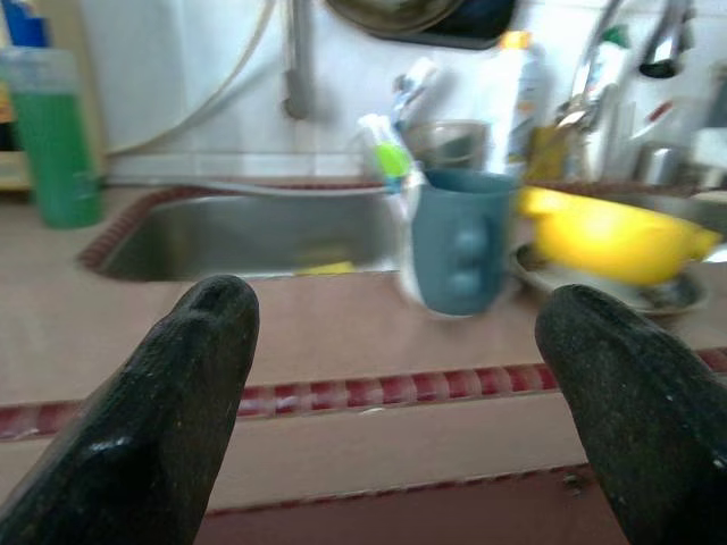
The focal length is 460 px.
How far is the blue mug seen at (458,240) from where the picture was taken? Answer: about 11.5 in
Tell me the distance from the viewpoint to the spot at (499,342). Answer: about 11.9 in
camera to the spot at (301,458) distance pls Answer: about 10.1 in
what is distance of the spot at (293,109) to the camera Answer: about 25.7 in
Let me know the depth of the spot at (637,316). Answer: about 3.2 in
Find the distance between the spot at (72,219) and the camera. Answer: about 18.7 in
